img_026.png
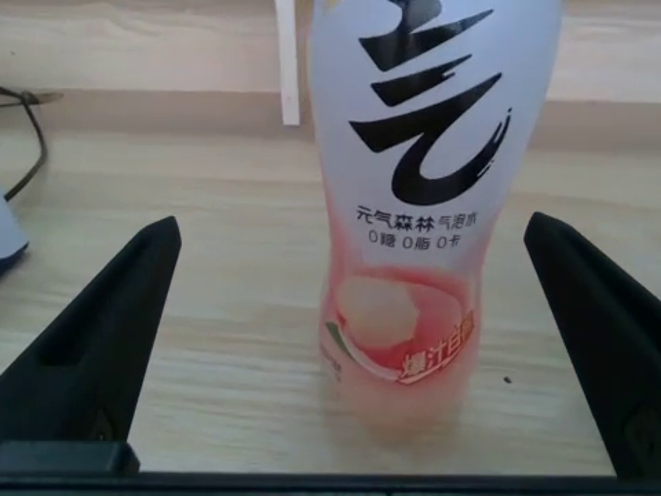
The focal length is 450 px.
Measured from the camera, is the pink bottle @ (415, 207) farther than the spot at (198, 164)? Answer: no
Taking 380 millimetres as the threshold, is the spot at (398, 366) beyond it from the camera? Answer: no
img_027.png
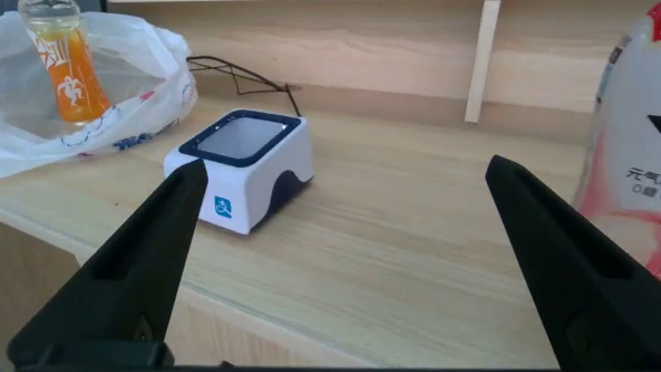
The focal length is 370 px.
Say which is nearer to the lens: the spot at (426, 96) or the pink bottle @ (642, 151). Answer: the pink bottle @ (642, 151)
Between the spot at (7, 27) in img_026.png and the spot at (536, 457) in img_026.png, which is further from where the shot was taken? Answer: The spot at (7, 27) in img_026.png, by depth.
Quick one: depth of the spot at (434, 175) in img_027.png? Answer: Around 389 millimetres.
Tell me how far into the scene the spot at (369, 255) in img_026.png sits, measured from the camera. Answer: The spot at (369, 255) in img_026.png sits about 136 millimetres away.
